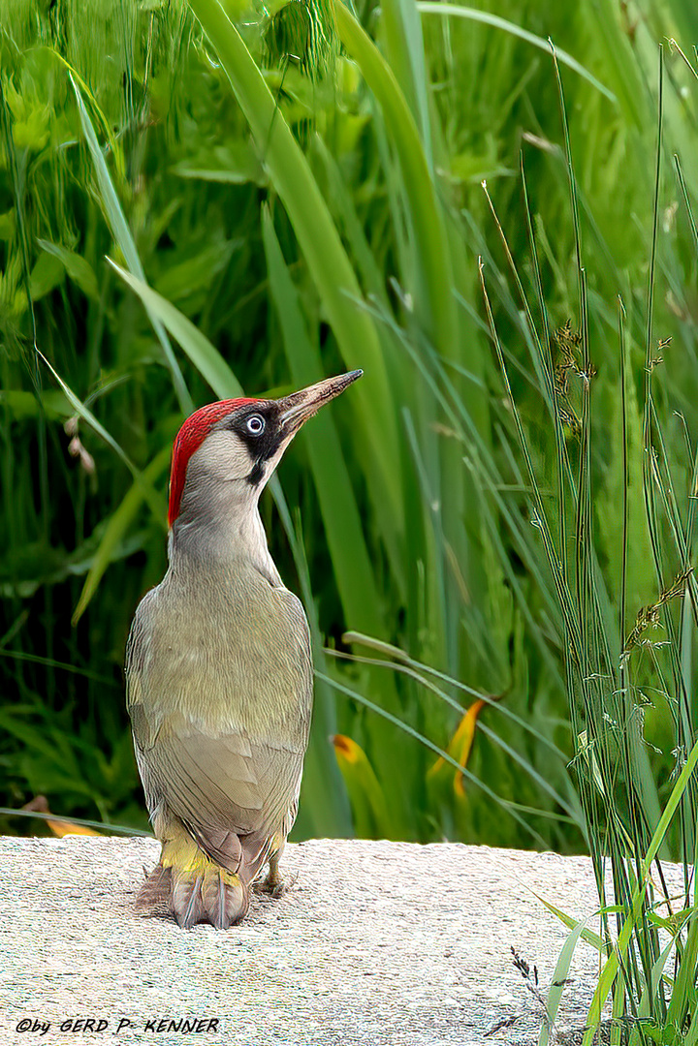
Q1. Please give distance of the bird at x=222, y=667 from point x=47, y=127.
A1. 17.0 inches

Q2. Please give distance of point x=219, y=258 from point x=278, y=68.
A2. 5.0 inches

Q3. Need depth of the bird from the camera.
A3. 34.9 inches

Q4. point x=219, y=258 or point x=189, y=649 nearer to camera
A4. Point x=189, y=649

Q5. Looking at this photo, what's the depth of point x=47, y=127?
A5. 45.7 inches

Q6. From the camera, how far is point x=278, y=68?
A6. 45.3 inches

